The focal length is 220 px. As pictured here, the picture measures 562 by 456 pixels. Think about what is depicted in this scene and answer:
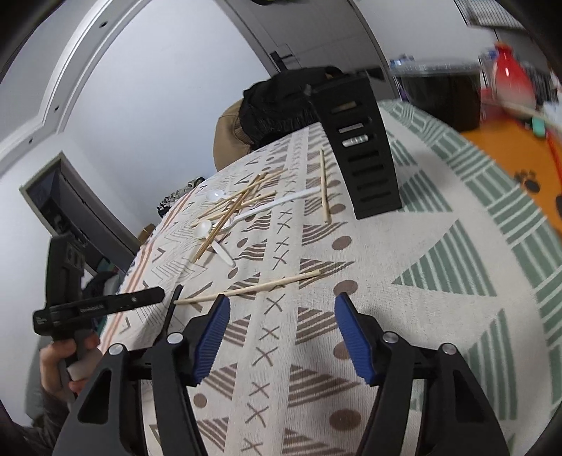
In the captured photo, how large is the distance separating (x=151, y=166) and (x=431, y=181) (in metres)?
2.371

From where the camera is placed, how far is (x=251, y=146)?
2.031 ft

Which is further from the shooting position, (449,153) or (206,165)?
(206,165)

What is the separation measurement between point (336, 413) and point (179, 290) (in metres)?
0.243

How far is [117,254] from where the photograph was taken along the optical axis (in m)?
2.542

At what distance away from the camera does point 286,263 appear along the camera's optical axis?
202 millimetres

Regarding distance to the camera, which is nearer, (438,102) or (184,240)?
(438,102)

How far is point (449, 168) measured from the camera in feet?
0.547

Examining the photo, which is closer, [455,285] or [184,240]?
[455,285]

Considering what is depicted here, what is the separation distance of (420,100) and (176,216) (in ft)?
1.897

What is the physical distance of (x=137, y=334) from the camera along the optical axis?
249 millimetres

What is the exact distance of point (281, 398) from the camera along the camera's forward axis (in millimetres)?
116

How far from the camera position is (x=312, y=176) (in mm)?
290

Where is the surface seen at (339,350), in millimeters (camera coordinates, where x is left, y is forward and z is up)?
(-38, 122, -71)

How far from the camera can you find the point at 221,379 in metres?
0.146

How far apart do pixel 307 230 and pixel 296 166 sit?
0.163 m

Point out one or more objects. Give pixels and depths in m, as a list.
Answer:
- chopstick (253, 288): 0.194 m

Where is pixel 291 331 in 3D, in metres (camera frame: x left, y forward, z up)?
(-0.008, 0.151, -0.068)
